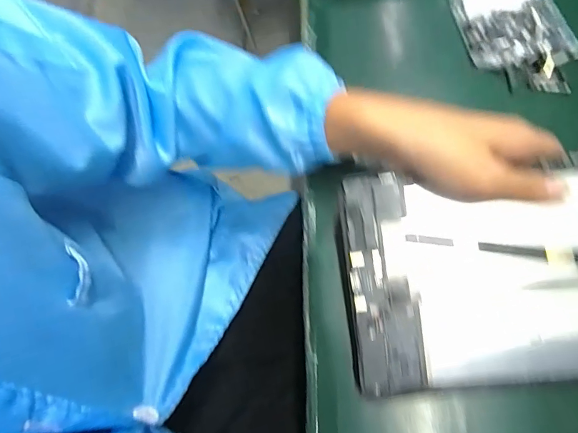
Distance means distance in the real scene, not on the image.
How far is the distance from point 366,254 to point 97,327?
18.8 centimetres

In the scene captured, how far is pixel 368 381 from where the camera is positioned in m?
0.26

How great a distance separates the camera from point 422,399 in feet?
0.92

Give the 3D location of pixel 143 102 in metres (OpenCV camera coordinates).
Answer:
(-0.108, -0.086, 0.319)

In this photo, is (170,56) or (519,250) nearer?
(519,250)

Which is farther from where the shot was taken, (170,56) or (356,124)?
(170,56)

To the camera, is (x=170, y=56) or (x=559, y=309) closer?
(x=559, y=309)

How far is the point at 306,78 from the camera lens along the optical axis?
0.943ft

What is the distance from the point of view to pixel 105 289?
0.999 ft

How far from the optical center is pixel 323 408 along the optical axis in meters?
0.30

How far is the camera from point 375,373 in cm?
26.0

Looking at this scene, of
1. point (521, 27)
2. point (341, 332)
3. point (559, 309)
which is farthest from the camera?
point (521, 27)

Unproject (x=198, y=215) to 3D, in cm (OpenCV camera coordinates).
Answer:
(-10.2, 0.0, 47.6)

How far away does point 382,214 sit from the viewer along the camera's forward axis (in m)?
0.28

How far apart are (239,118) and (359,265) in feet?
0.47

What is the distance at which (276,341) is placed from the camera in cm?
47.4

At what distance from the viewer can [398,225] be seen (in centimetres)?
28.1

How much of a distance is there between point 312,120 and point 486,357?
20.1 centimetres

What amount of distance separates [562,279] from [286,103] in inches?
8.92

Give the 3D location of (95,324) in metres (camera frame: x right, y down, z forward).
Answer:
(-0.127, 0.073, 0.281)

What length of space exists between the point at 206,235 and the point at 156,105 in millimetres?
182

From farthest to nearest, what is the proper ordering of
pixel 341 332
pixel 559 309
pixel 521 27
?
pixel 521 27 → pixel 341 332 → pixel 559 309

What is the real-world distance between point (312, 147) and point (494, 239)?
5.80 inches
